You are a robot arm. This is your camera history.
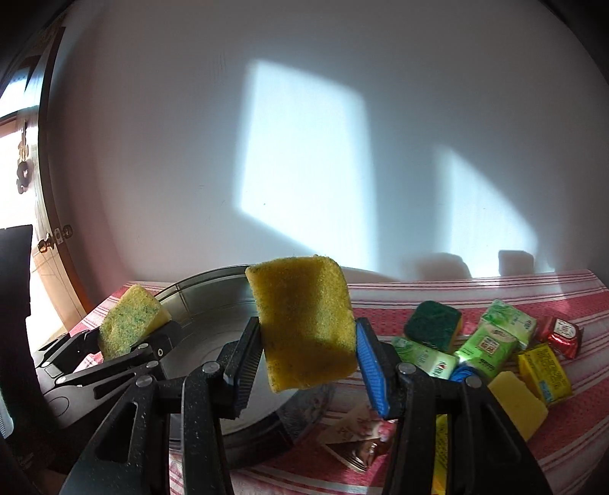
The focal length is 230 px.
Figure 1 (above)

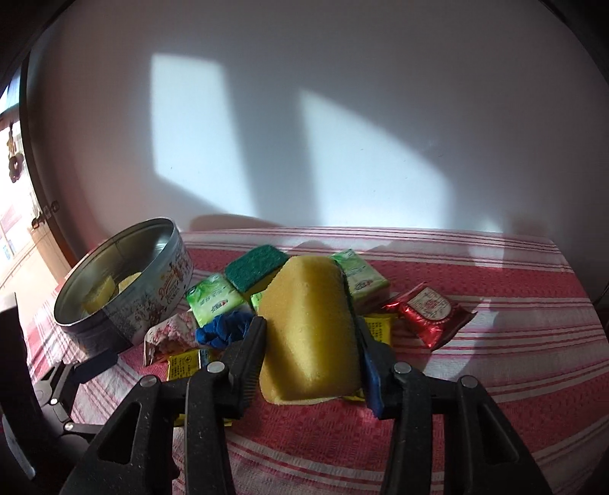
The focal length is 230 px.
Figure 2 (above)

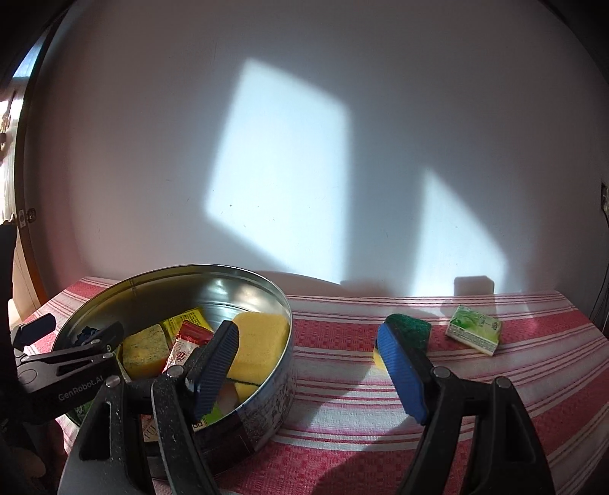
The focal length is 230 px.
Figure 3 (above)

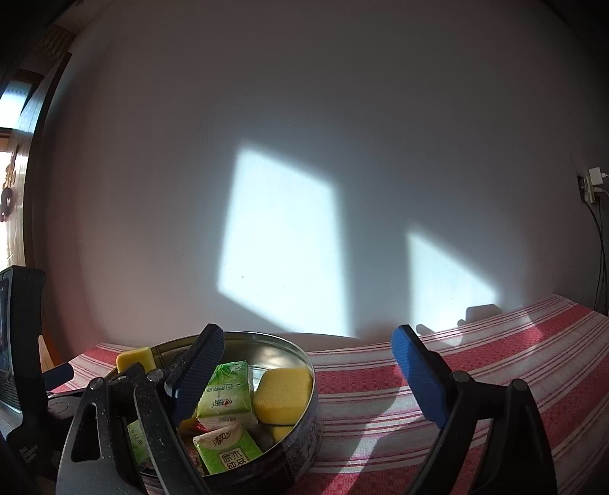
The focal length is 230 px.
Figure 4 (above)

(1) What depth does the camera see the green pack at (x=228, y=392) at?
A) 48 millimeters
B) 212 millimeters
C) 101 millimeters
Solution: B)
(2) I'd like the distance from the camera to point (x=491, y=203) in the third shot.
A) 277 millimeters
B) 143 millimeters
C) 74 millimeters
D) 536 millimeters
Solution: A)
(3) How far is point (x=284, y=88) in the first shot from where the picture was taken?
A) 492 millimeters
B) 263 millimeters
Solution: B)
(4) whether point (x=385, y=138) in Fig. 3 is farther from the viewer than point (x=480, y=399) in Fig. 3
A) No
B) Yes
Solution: B)
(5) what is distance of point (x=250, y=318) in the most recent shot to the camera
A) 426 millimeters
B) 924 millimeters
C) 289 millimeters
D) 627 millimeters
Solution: A)
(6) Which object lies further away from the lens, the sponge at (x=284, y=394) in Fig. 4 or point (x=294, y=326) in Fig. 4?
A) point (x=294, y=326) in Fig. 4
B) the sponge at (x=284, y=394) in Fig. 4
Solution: A)
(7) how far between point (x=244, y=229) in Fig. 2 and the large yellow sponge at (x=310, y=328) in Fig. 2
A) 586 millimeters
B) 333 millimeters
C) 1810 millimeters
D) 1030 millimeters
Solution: B)
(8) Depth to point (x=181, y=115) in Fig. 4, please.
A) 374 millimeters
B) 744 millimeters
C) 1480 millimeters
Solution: A)
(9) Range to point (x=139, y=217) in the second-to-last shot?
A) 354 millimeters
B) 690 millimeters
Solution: A)
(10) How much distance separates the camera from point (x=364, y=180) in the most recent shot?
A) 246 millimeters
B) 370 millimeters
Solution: B)
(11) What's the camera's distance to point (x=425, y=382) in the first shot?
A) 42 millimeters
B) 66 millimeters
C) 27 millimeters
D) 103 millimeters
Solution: B)
